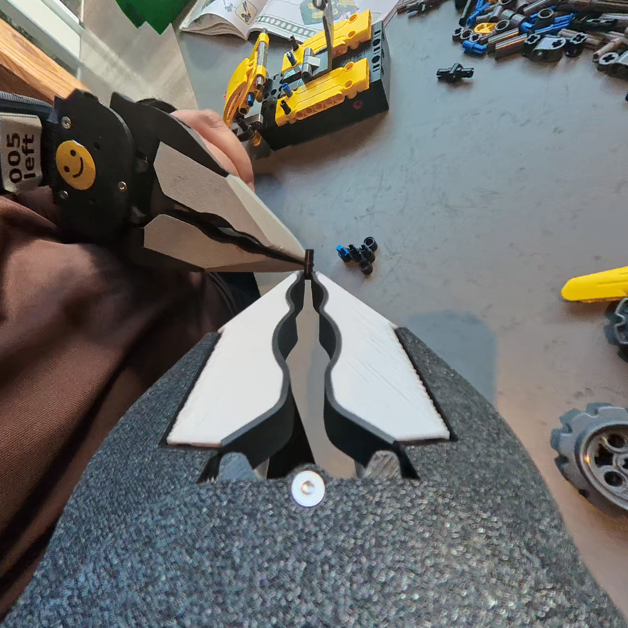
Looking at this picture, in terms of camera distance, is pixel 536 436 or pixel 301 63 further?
pixel 301 63

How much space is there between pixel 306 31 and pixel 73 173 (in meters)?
0.259

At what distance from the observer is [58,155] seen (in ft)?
0.520

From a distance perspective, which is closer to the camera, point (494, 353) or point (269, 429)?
point (269, 429)

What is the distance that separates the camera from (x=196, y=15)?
358mm

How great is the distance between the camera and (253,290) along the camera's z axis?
39.5cm

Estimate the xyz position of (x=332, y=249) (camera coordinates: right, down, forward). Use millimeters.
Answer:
(14, -47, 205)

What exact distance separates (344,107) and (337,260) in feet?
0.388

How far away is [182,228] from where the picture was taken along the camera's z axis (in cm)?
16.6

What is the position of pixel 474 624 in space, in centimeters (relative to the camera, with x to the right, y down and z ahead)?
(2.1, 4.1, 4.0)

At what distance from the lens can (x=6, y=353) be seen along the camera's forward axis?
0.603 ft

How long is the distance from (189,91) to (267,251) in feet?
7.618

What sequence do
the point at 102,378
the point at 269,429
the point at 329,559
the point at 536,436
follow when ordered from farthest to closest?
1. the point at 102,378
2. the point at 536,436
3. the point at 269,429
4. the point at 329,559

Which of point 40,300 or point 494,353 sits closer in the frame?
point 494,353

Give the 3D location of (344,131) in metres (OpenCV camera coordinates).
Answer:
(0.025, -0.147, 0.226)

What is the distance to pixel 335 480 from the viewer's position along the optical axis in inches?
2.14

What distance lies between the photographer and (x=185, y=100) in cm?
182.3

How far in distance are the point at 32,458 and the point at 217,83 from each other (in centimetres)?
40.1

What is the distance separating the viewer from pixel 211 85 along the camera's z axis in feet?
1.108

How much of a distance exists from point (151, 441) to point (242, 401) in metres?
0.021

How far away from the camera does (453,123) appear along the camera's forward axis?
18.5 cm

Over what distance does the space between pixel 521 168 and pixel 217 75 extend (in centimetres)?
35.7

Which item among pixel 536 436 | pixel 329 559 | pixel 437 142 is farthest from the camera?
pixel 437 142
